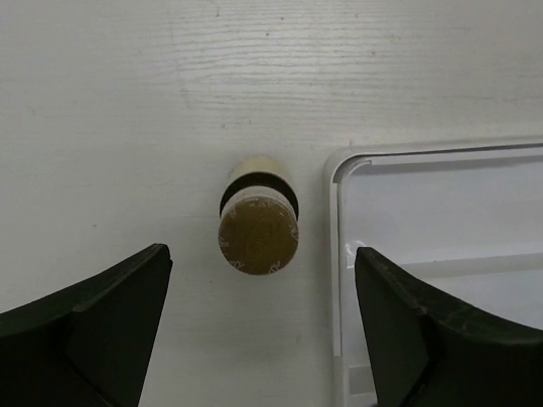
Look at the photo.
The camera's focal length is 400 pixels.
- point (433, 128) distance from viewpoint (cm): 27.9
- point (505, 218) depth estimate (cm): 28.4
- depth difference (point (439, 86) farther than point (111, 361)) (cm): 17.6
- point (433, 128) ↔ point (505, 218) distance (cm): 8.4
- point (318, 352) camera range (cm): 30.2
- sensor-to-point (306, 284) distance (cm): 29.4
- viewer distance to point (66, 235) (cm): 28.3
